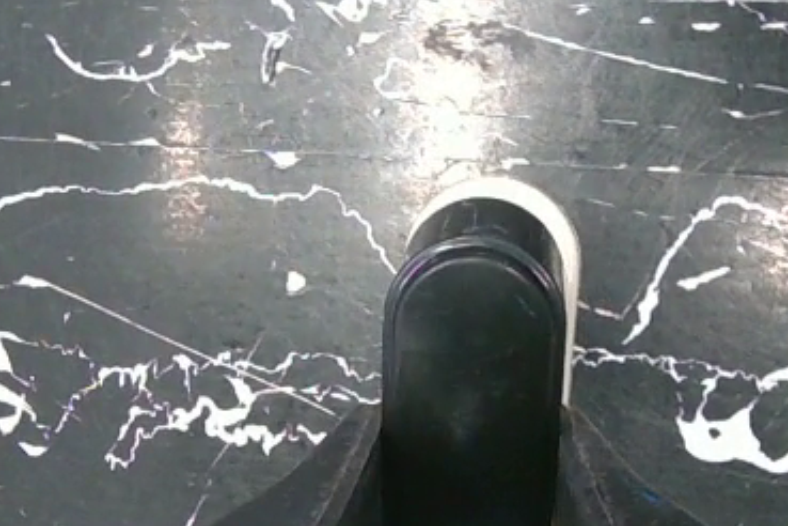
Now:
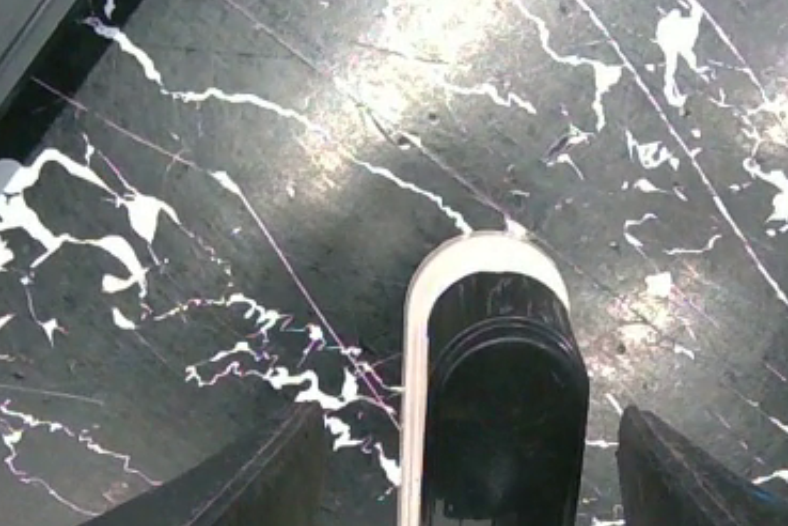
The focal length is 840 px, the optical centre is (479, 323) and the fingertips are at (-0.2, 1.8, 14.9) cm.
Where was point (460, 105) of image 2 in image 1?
[164, 86]
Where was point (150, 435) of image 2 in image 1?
out of view
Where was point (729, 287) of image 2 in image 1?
[513, 74]
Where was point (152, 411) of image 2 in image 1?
[104, 511]
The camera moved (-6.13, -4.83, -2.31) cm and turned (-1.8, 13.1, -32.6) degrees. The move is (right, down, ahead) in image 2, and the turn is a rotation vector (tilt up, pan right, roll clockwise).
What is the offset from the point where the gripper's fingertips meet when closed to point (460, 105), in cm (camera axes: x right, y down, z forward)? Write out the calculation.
In image 1: (164, 86)
Lens distortion: small
Corrected for the turn = (164, 86) rotated by (1.8, -13.1, 32.6) degrees = (142, -171)
Shift in x = 142 - 460 = -318 px
Pixels from centre = 142 - 479 = -337 px
Depth = (focal length × move right - pixels from centre × move ahead) / shift = (840 × (-6.13) - (-337) × (-2.31)) / (-318) = (-5149.2 - 778.47) / (-318) = -5927.67 / (-318) = 18.6 cm
Right of the camera = (x - centre x) × depth / focal length = (460 - 479) × 18.6 / 840 = -0.4 cm
Down from the camera = (y - centre y) × depth / focal length = (105 - 323) × 18.6 / 840 = -4.8 cm
From the fingertips = (right, down, depth) - fingertips = (-0.4, -4.8, 18.6) - (-0.2, 1.8, 14.9) = (-0.2, -6.6, 3.7) cm
Between the fingers? no
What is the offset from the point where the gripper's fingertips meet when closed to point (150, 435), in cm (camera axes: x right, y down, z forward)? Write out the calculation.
In image 1: out of view, so can't triangulate
Estimated depth ≈ 19.4 cm
Right of the camera = (x - centre x) × depth / focal length = (150 - 479) × 19.4 / 840 = -7.6 cm
Down from the camera = (y - centre y) × depth / focal length = (435 - 323) × 19.4 / 840 = 2.6 cm
From the fingertips = (right, down, depth) - fingertips = (-7.6, 2.6, 19.4) - (-0.2, 1.8, 14.9) = (-7.4, 0.8, 4.5) cm
Between the fingers? no
